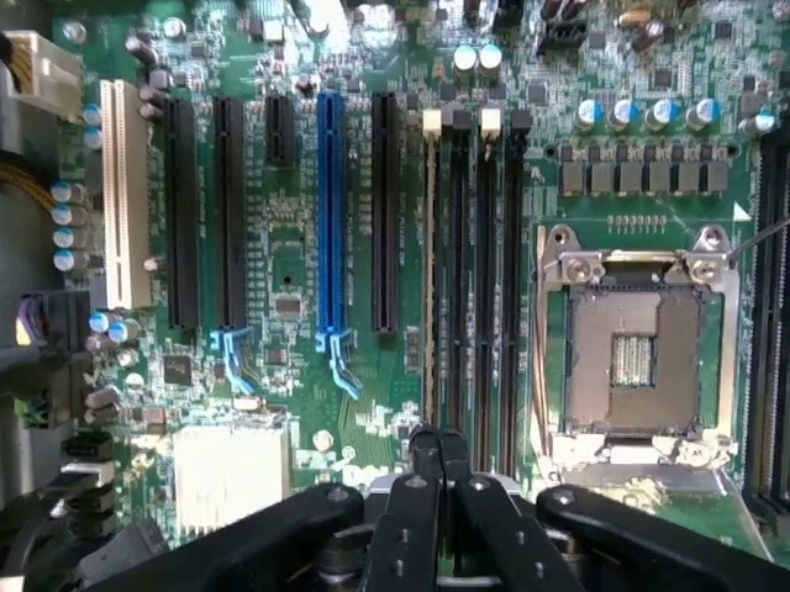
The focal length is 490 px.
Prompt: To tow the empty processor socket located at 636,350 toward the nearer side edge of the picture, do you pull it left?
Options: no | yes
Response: no

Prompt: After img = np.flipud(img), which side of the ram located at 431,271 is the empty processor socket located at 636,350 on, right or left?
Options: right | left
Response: right

